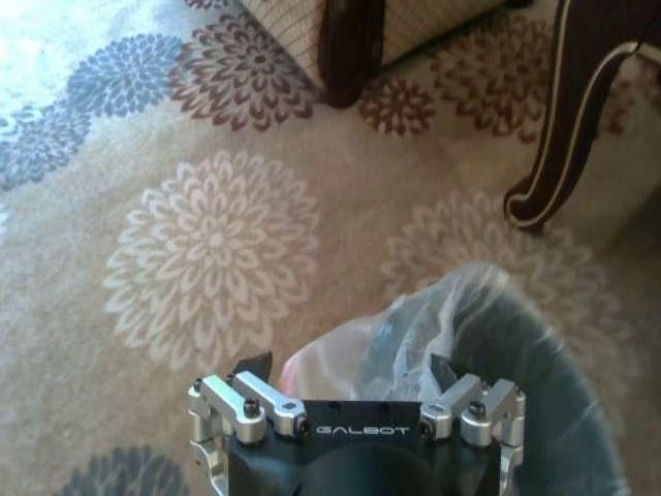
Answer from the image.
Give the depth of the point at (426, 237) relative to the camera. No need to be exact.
27 inches

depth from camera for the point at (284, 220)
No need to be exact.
29 inches

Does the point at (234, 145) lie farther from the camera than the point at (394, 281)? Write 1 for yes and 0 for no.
1

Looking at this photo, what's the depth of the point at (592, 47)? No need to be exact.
20 inches

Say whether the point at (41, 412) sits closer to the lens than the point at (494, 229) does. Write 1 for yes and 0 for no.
1

